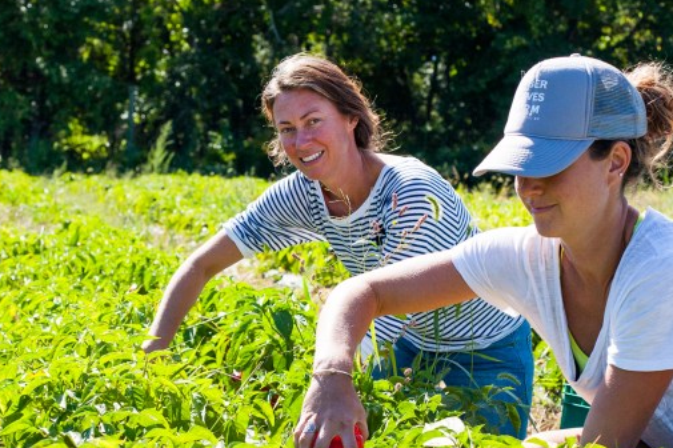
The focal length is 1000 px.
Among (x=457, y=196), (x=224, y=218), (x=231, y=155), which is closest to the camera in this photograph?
(x=457, y=196)

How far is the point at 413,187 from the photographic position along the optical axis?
3.36 meters

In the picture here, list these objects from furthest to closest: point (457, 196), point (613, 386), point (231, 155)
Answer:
point (231, 155) > point (457, 196) > point (613, 386)

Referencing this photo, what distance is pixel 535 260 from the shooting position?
2.65m

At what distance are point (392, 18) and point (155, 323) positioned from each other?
23.9 meters

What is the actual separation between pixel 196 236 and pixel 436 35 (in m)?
20.4

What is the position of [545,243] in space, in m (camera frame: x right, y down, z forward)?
(0.55, 0.05, 2.64)

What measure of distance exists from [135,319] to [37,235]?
2629 millimetres

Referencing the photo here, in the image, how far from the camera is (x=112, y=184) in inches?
529

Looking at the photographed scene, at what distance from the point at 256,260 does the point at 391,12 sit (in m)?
20.4

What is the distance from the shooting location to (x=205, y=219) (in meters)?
8.64

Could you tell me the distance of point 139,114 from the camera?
27011mm

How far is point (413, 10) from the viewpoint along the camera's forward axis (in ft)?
88.5

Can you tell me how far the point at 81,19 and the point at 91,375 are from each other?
76.1 ft

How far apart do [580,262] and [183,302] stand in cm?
144

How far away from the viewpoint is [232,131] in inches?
1053

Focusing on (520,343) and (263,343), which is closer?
(263,343)

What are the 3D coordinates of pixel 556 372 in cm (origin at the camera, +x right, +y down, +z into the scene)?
(89, 60, 402)

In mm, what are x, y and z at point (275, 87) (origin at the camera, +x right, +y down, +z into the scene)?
(-220, -491, 3609)

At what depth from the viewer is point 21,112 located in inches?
972

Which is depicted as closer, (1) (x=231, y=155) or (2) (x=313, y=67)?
(2) (x=313, y=67)

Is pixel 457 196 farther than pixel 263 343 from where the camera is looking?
Yes

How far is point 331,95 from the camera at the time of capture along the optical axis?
356 cm
